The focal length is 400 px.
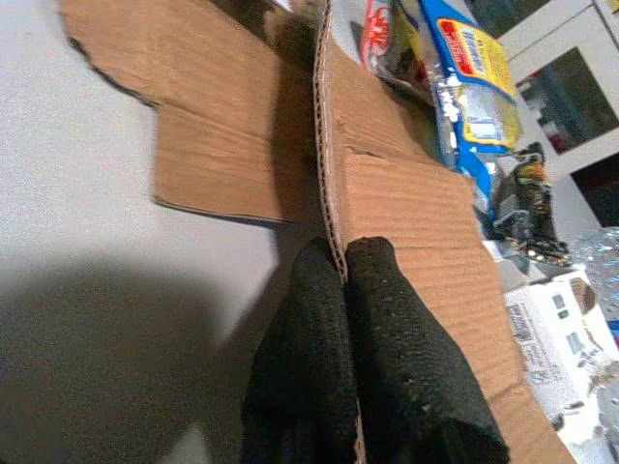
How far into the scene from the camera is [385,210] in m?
0.15

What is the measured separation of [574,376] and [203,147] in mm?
192

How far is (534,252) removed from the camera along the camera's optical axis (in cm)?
22.8

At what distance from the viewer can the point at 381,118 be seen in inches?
7.34

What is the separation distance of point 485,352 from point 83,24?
176 millimetres

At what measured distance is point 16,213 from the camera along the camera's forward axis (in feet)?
0.25

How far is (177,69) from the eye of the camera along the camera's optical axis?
0.11m

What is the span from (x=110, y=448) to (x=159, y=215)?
0.05 m

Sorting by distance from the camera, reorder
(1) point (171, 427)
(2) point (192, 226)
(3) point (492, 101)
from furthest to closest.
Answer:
(3) point (492, 101), (2) point (192, 226), (1) point (171, 427)

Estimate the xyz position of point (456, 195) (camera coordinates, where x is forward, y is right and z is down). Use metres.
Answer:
(0.191, 0.070, -0.018)

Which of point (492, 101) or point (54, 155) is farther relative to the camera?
point (492, 101)

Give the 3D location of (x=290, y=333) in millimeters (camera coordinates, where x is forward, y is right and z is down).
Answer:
(68, -4, 18)

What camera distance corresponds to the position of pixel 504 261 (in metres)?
0.21

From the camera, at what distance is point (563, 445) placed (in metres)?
0.17

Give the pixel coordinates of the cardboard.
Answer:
(417, 221)

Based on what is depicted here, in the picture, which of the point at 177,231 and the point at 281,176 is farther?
the point at 281,176

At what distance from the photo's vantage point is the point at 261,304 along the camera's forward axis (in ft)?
0.34

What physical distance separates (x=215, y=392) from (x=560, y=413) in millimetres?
175
